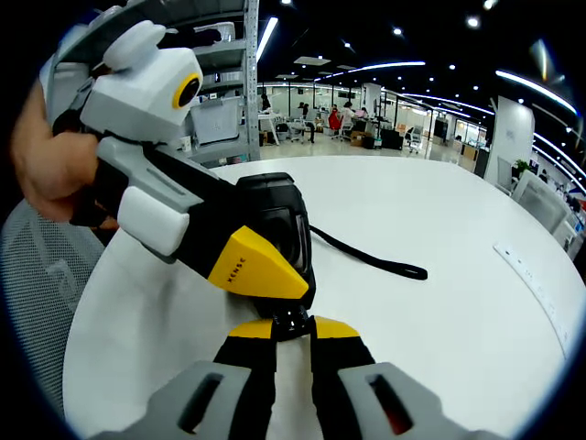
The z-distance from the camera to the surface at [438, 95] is 3935 millimeters.
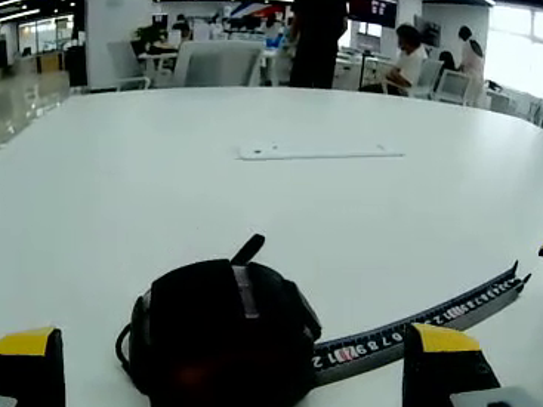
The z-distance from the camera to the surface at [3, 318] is 155 millimeters.
